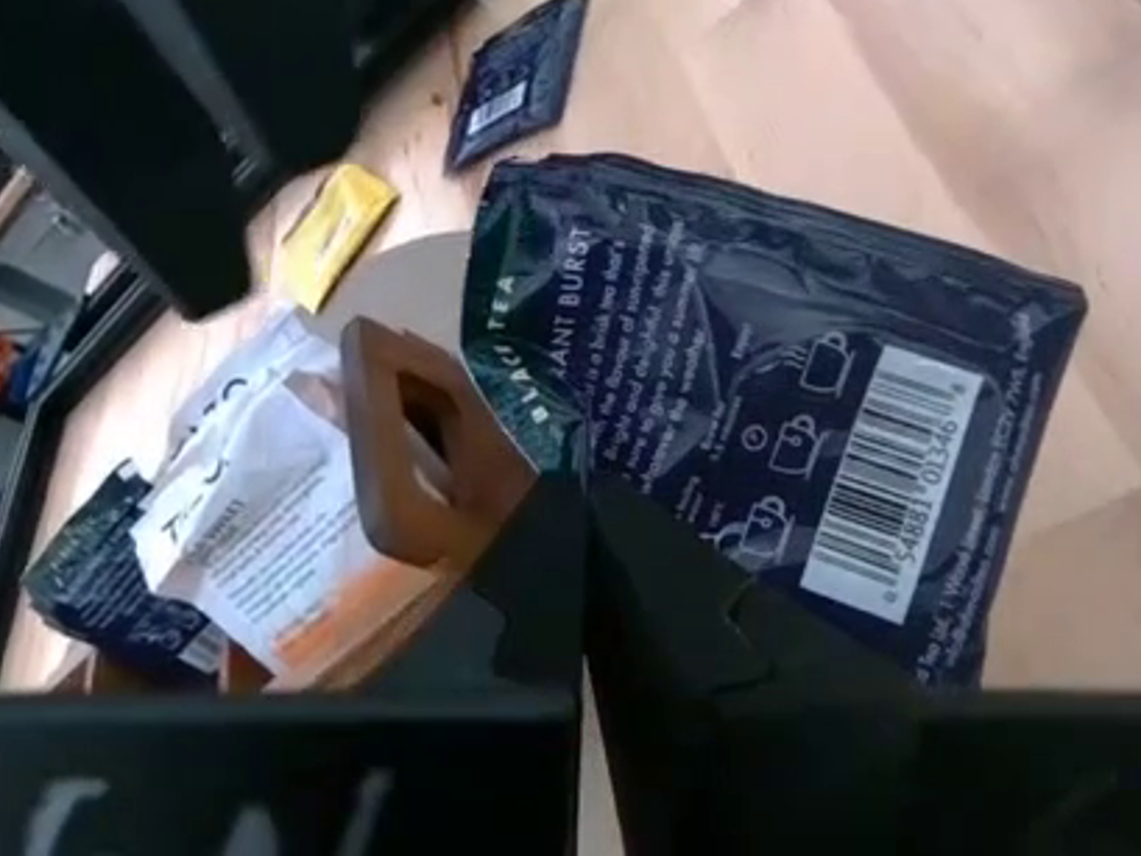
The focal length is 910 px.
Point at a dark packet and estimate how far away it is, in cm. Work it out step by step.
Location: (746, 349)
Edge pixels: (464, 326), (1022, 488)
Size in pixels = √((1022 - 464)² + (488 - 326)²) = 581 px
Physical size ≈ 7.0 cm
Distance from the camera = focal length × physical size / size in pixels = 910 × 7.0 / 581 = 11.0 cm
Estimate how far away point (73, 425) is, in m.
0.590
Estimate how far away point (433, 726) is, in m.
0.035
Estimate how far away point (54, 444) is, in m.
0.598
